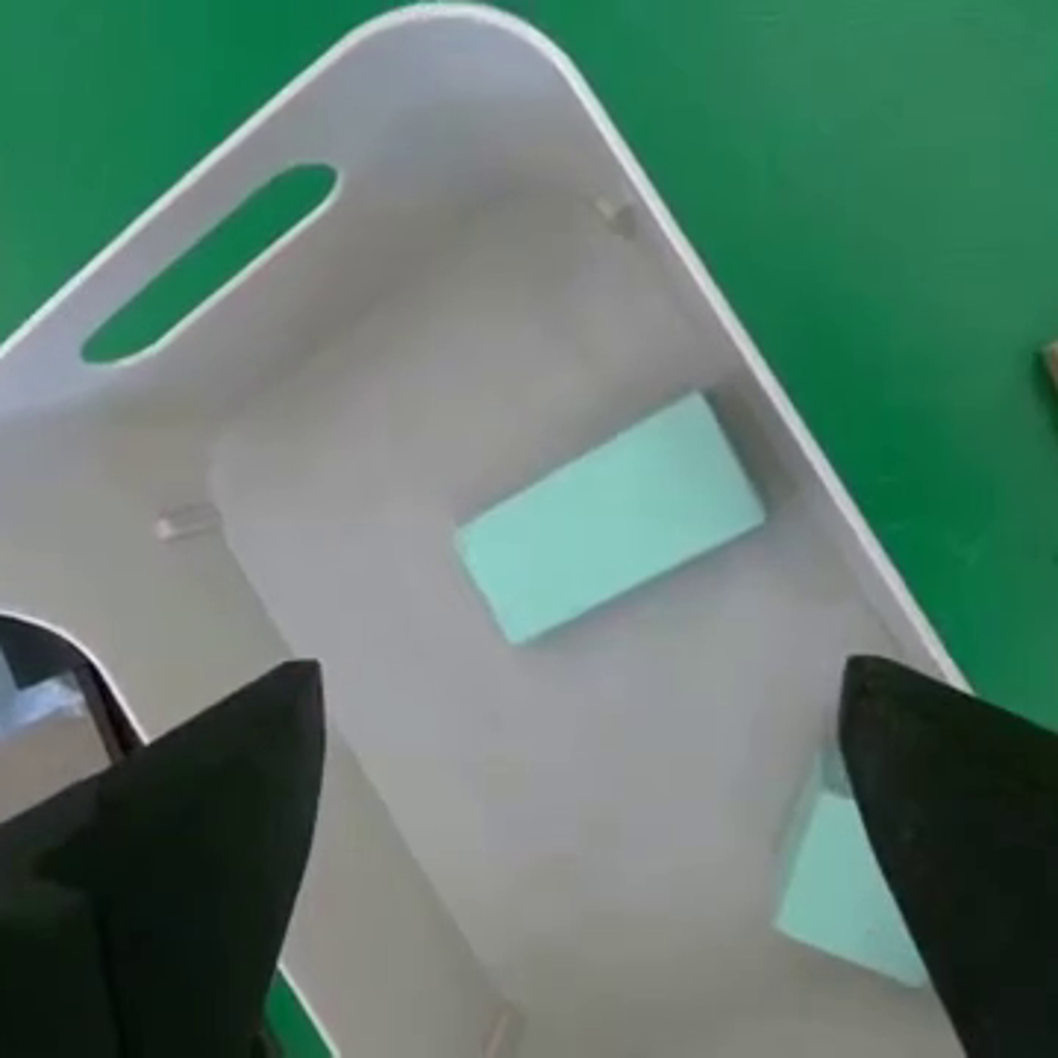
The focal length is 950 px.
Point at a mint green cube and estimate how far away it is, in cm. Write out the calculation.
Pixel: (648, 501)
Edge pixels: (479, 591), (732, 455)
Apparent size = sqrt((732 - 479)**2 + (591 - 455)**2) = 287 px
Real size ~ 5.9 cm
Depth = focal length * real size / apparent size = 950 * 5.9 / 287 = 19.5 cm
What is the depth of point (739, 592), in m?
0.205
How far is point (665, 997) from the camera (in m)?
0.226
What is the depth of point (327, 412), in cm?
23.2
